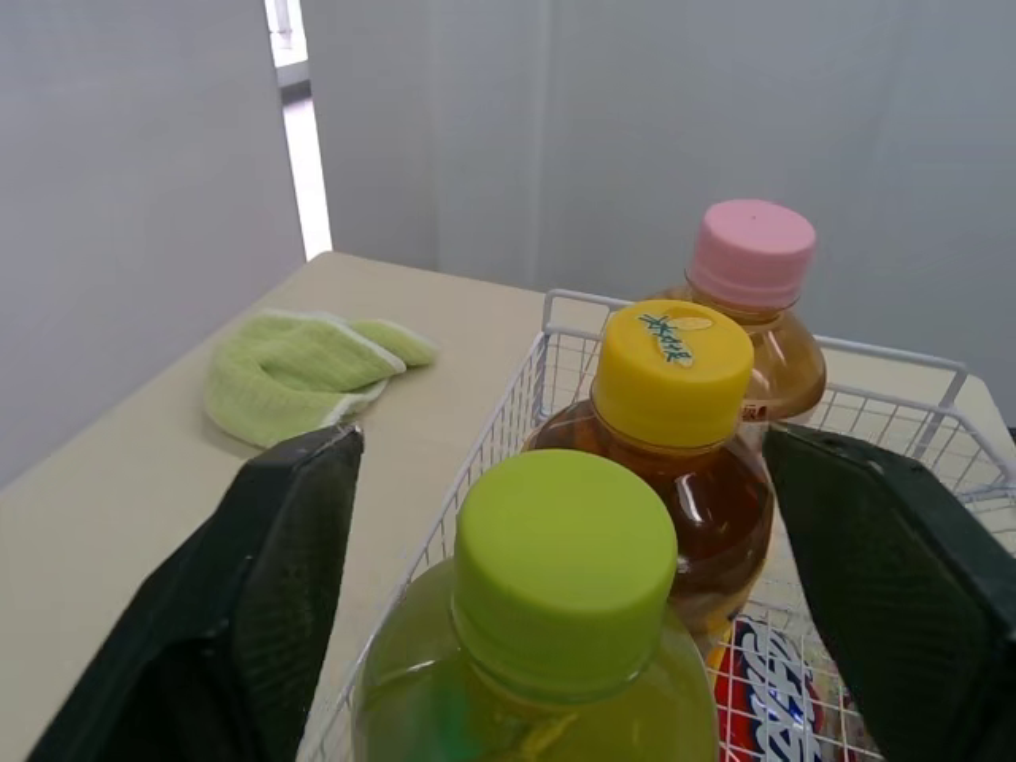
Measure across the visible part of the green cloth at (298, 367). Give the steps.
True size: about 17.8 cm
Endpoints: (205, 399), (410, 330)
Size in the image = sqrt((410 - 205)^2 + (399 - 330)^2) = 216 px
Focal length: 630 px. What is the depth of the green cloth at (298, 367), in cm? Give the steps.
Depth = focal length * true size / size in the image = 630 * 17.8 / 216 = 51.9 cm
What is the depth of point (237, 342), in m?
0.529
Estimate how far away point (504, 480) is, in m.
0.086
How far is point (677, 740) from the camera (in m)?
0.090
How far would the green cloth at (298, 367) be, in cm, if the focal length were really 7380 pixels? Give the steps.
Depth = focal length * true size / size in the image = 7380 * 17.8 / 216 = 608.2 cm
